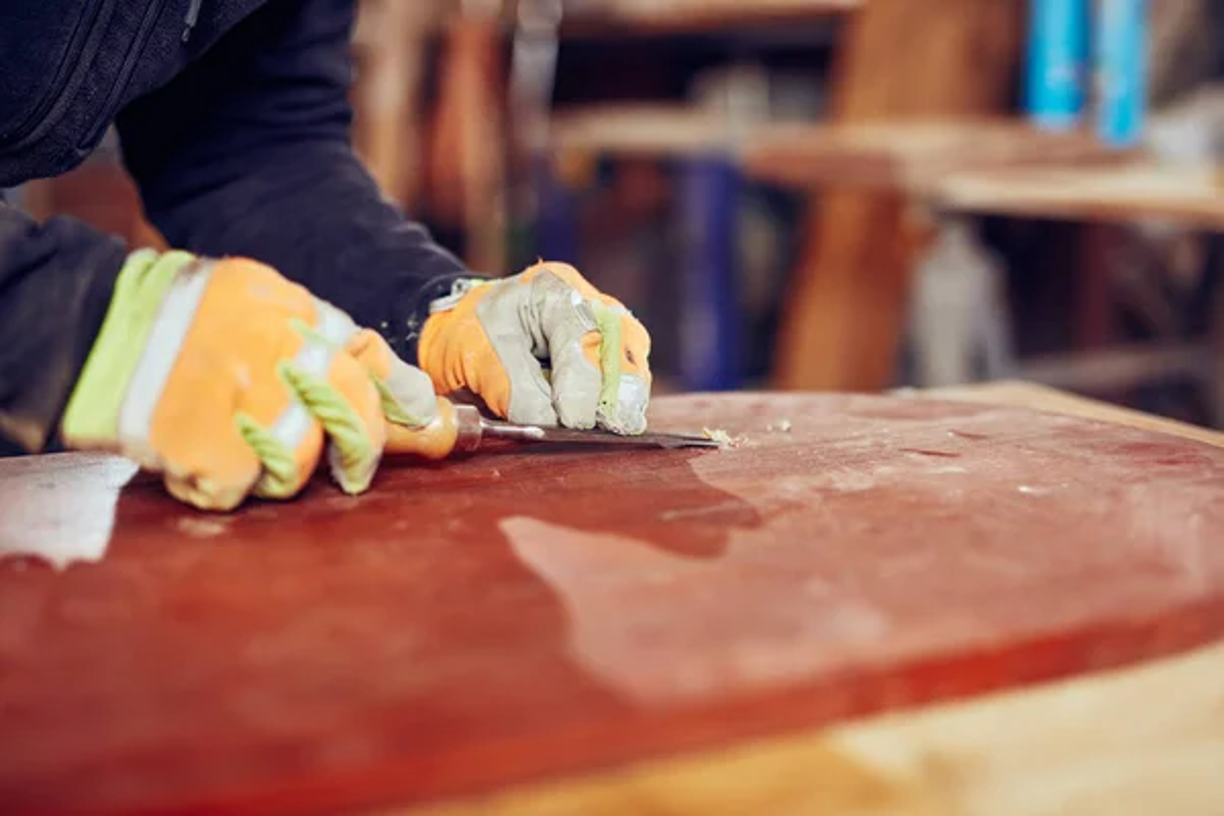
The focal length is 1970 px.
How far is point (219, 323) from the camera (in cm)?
101.5
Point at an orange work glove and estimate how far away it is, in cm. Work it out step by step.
Position in the image: (237, 382)
Edges: (90, 358), (433, 415)
Size in pixels = √((433 − 90)² + (415 − 358)²) = 348 px
Real size ≈ 18.0 cm
Distance from the camera = focal length × real size ÷ size in pixels = 1970 × 18.0 ÷ 348 = 101.9 cm
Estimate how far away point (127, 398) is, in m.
1.007
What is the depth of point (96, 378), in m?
1.017
